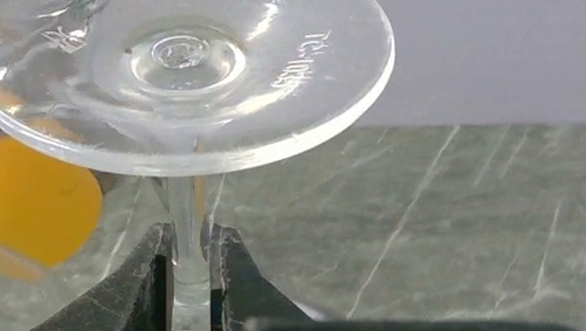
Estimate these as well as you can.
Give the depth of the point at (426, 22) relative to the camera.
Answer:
approximately 21.7 in
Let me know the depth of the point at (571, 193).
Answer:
approximately 20.4 in
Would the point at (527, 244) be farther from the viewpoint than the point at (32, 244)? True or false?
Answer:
true
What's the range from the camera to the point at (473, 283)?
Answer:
approximately 18.6 in
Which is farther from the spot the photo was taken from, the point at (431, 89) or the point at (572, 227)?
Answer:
the point at (431, 89)
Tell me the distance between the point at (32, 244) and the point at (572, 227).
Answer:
approximately 15.9 in
